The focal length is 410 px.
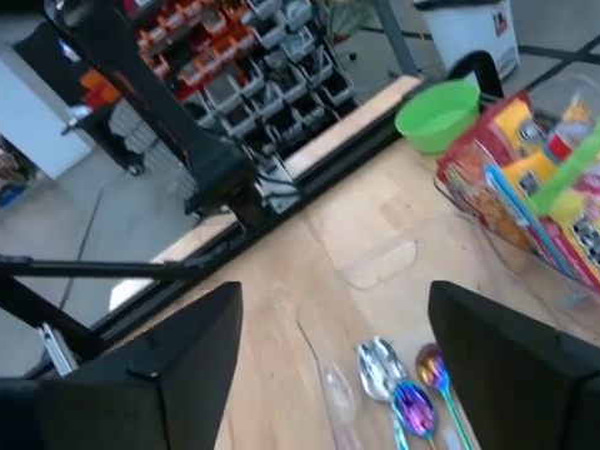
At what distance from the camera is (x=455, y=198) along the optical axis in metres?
0.361

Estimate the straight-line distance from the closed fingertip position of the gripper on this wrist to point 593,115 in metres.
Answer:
0.325

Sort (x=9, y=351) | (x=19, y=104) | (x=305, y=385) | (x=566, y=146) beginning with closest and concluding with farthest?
(x=566, y=146), (x=305, y=385), (x=9, y=351), (x=19, y=104)

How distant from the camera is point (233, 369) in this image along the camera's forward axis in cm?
9.6

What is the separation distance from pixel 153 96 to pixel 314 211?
289mm

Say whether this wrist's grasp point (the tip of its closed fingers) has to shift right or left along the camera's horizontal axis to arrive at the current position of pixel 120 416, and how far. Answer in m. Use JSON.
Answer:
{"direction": "left", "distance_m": 0.031}

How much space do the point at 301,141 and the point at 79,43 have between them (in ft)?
6.012

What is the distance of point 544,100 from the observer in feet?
1.164

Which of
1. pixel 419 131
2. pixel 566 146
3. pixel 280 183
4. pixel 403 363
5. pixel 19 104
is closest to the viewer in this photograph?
pixel 566 146

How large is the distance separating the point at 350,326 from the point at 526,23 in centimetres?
263.5

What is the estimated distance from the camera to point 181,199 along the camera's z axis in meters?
3.038

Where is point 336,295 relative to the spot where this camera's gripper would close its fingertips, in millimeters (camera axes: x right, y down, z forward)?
(35, 67, 383)

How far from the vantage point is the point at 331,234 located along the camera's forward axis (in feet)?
1.908

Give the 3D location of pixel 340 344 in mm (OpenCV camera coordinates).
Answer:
(44, 131, 439)

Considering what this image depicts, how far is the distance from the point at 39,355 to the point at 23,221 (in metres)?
3.482

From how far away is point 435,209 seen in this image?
503 millimetres

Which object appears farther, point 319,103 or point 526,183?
point 319,103

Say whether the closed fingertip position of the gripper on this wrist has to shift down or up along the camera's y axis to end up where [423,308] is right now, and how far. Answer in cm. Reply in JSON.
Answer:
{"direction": "down", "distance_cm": 6.7}

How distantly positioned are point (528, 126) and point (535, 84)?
6.292ft

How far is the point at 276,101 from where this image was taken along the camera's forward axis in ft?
7.023

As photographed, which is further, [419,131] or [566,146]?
[419,131]

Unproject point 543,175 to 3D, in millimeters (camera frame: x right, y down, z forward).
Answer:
(186, -38, 308)

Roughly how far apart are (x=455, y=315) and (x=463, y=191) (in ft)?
0.957

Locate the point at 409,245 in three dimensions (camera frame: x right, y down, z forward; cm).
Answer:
(13.2, 2.5, 48.6)

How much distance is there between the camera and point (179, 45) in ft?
6.468

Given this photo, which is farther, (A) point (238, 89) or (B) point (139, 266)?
(A) point (238, 89)

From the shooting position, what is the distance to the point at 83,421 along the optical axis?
4.1 cm
